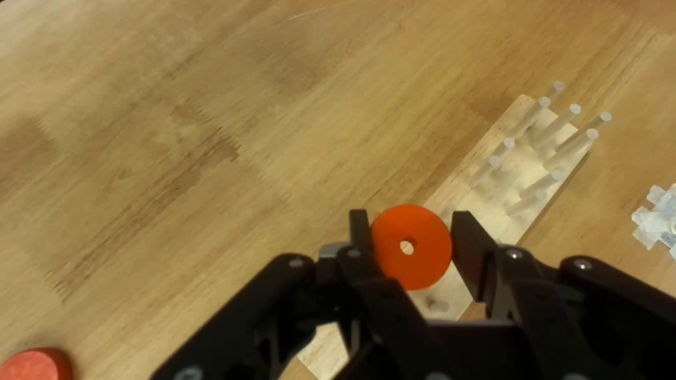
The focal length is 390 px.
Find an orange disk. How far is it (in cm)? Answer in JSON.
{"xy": [407, 223], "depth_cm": 17.1}
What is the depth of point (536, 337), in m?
0.081
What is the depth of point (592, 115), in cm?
26.6
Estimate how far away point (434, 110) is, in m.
0.265
